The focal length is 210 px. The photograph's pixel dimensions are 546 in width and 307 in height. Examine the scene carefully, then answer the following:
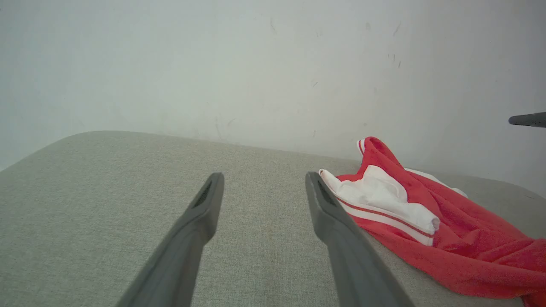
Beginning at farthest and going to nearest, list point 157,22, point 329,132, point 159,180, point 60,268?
point 329,132 > point 157,22 > point 159,180 > point 60,268

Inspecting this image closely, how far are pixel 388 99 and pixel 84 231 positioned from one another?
607 millimetres

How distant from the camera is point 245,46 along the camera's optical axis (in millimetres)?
467

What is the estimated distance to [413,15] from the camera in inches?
16.62

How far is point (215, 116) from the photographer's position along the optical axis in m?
0.56

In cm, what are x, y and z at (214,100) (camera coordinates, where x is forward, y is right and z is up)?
(53.3, -14.3, 12.3)

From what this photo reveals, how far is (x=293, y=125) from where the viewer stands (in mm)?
561

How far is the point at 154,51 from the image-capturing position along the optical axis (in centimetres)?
47.7

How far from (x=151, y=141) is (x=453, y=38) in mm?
670

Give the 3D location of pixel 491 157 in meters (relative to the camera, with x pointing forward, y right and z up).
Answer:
(0.587, 0.646, -0.023)

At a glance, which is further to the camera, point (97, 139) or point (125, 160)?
point (97, 139)

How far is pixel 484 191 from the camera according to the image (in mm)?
394

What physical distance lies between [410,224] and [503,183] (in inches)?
17.33

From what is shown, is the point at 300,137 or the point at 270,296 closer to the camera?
the point at 270,296

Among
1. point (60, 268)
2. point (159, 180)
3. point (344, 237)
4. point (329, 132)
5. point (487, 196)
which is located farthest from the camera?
point (329, 132)

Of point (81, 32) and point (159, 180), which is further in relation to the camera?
point (81, 32)

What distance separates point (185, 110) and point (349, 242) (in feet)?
1.83

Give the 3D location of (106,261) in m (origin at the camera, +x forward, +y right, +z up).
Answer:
(0.187, -0.151, -0.103)

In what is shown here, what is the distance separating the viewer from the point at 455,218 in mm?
250

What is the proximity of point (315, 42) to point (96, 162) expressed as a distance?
18.34 inches

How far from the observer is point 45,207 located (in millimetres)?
230

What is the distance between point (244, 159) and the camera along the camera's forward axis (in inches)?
14.69

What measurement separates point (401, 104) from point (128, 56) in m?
0.67
